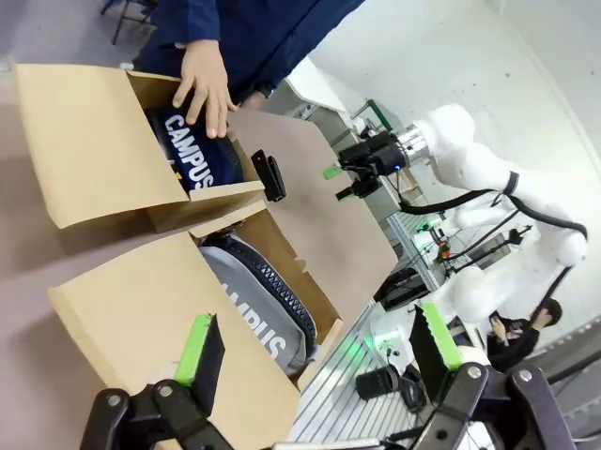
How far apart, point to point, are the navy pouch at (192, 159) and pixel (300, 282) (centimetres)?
It's about 26.5 cm.
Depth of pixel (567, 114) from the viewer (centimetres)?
252.6 cm from the camera.
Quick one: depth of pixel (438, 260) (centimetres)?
218.9 cm.
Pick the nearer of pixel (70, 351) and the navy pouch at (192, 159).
Pixel (70, 351) is closer.
